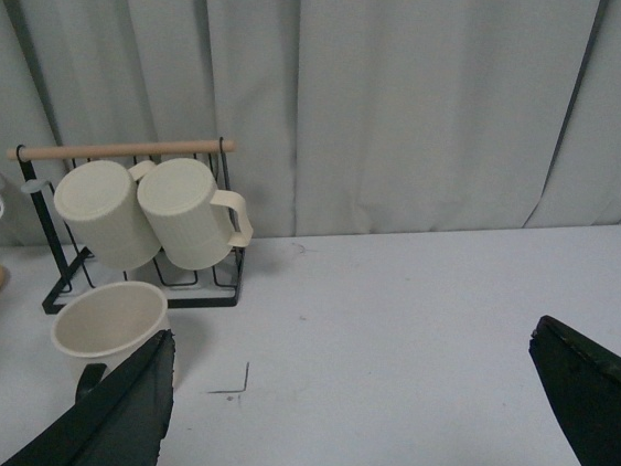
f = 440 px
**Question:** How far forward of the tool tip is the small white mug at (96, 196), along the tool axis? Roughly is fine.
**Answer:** That'd be 30 centimeters.

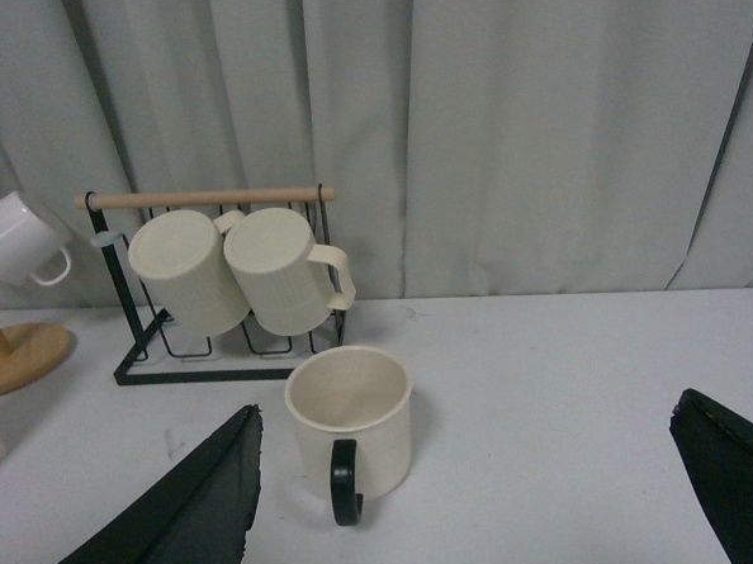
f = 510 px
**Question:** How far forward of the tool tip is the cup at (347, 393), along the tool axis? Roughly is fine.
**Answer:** That'd be 26 centimeters.

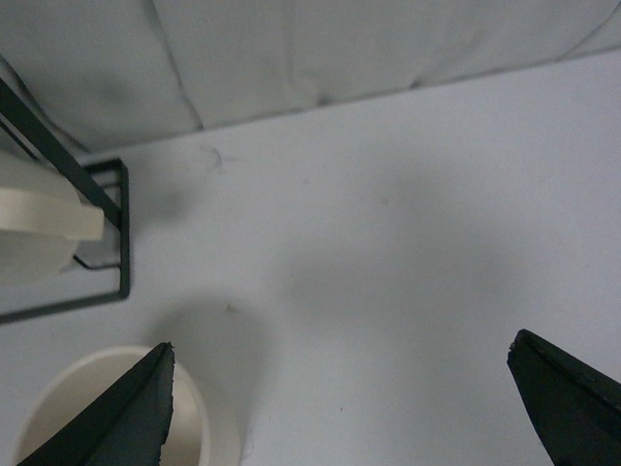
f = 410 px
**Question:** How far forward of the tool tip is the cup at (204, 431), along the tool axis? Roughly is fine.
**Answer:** That'd be 4 centimeters.

